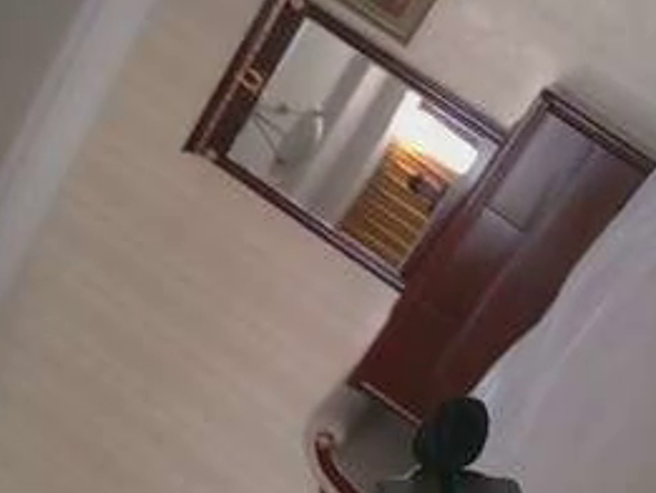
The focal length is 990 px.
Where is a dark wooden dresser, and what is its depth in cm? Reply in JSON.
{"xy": [481, 285], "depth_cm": 309.4}
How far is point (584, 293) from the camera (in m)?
1.219
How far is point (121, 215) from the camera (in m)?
3.803
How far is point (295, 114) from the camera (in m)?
3.534
